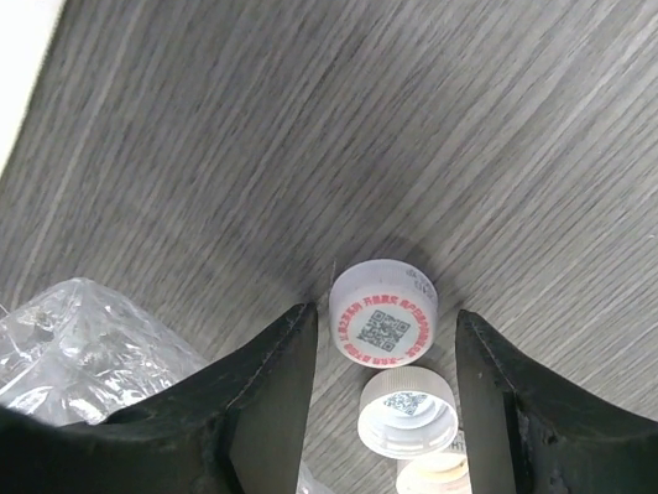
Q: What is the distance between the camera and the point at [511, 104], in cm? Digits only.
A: 11.8
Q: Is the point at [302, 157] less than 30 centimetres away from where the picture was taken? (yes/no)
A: yes
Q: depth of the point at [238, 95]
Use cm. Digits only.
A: 12.5
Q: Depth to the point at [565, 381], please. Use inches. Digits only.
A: 3.5
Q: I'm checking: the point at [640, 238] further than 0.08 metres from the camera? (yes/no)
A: yes
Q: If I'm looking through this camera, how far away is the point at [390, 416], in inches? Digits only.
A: 6.4
